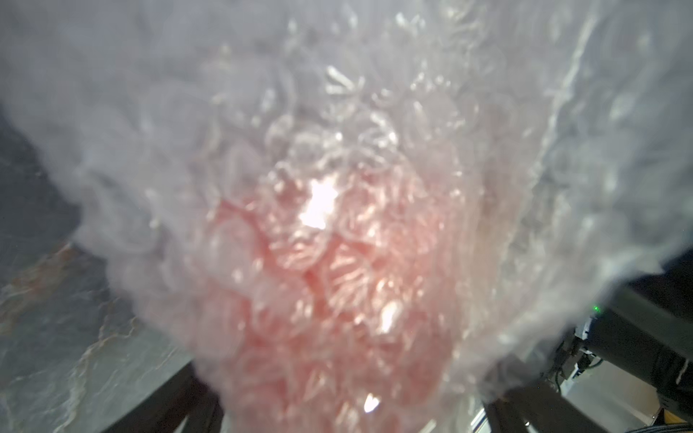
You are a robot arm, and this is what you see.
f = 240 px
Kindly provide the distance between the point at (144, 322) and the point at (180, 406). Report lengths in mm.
approximately 59 mm
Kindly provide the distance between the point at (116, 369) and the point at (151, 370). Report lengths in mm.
approximately 12 mm
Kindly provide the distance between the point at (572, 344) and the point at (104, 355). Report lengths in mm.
approximately 401 mm
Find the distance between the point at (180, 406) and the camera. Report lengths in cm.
approximately 6.7 cm
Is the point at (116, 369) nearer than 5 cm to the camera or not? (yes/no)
no
